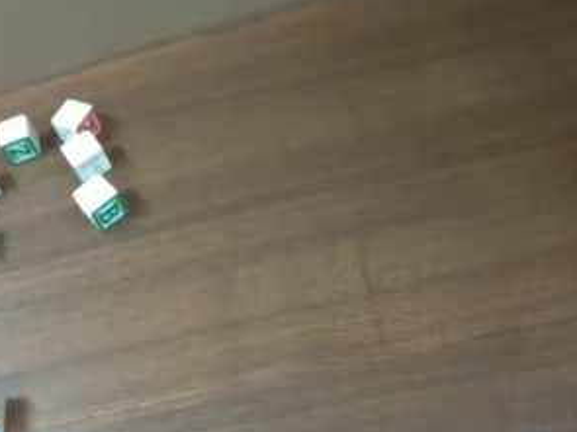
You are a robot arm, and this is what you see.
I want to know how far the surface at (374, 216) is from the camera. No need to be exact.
0.51 m
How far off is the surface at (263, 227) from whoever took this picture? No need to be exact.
0.51 m
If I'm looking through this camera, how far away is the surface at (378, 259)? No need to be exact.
0.49 m
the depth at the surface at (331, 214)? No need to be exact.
0.51 m
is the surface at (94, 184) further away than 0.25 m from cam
Yes
